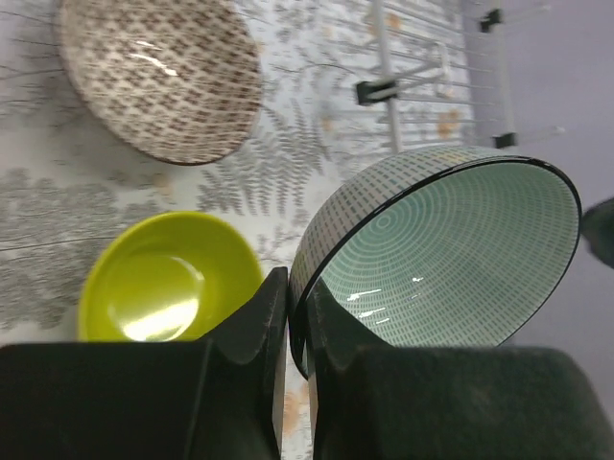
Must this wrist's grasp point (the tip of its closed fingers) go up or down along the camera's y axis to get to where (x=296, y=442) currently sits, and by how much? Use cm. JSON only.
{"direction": "down", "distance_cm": 17.1}

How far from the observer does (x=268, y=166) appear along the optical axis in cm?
32.4

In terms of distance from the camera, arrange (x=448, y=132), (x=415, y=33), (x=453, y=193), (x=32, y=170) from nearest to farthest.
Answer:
(x=453, y=193), (x=32, y=170), (x=415, y=33), (x=448, y=132)

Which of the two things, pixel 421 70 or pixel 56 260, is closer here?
pixel 56 260

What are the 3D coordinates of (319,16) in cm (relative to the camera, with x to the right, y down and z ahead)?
(2.0, -21.7, 37.3)

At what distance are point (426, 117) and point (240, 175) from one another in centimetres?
32.3

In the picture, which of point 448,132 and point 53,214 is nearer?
point 53,214

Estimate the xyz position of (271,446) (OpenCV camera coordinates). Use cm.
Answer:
(-0.6, 4.7, 8.3)

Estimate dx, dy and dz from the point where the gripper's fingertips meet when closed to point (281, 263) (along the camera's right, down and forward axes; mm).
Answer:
(-14, 8, 182)

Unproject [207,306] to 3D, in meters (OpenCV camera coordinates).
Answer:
(-0.065, 0.052, 0.268)

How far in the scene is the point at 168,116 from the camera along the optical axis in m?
0.25

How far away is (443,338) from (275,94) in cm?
25.1

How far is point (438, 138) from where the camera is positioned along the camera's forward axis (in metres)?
0.53

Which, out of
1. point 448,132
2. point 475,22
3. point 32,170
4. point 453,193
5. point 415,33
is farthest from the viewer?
point 475,22

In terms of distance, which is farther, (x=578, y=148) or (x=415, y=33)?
(x=578, y=148)

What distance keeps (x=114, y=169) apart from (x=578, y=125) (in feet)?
2.05

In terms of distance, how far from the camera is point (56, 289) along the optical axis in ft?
0.71

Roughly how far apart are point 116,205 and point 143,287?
0.181ft

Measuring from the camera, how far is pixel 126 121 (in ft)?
0.77

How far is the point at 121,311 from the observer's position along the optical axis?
234 millimetres

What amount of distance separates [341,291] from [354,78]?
31.5 cm

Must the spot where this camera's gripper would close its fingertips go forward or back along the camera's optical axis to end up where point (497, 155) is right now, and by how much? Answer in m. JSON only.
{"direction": "back", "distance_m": 0.043}

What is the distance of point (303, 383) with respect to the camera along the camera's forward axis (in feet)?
1.13

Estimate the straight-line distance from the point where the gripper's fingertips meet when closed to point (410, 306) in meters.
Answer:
0.06

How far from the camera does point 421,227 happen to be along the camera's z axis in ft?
0.53

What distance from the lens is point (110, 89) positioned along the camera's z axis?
22.8 centimetres

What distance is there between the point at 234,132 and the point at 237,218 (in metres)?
0.08
